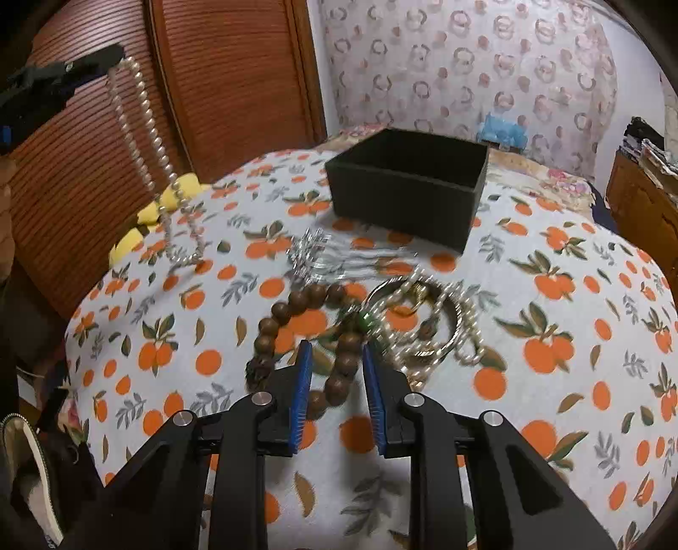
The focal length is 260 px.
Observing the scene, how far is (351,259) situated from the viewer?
0.204 meters

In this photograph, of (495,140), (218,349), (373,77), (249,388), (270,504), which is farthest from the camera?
(373,77)

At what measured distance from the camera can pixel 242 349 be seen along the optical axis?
16.2 centimetres

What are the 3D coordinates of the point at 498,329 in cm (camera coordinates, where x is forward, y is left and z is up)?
(14.3, -10.4, -2.8)

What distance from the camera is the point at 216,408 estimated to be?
134 mm

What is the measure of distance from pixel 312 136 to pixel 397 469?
146.8 cm

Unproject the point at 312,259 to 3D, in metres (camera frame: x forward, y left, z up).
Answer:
(0.212, 0.021, 0.021)

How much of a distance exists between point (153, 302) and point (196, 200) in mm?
207

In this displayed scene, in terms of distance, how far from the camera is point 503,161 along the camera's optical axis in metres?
0.952

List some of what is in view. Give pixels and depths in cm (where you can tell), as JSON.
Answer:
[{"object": "pearl necklace", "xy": [146, 114]}, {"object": "silver comb", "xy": [314, 254], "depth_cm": 21.6}, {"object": "wooden louvred wardrobe", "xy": [237, 85], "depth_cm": 74.4}, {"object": "brown wooden bead bracelet", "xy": [297, 303]}, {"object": "black box", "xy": [407, 191], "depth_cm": 18.3}, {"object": "orange-print cloth", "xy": [572, 296]}]

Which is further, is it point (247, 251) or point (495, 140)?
point (495, 140)

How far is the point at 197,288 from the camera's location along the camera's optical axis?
8.24 inches

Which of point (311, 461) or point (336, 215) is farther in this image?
point (336, 215)

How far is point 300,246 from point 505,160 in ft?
4.095

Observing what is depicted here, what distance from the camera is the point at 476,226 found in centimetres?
21.3

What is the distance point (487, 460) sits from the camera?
51 mm

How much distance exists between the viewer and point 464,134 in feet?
5.182

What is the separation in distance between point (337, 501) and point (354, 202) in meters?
0.220
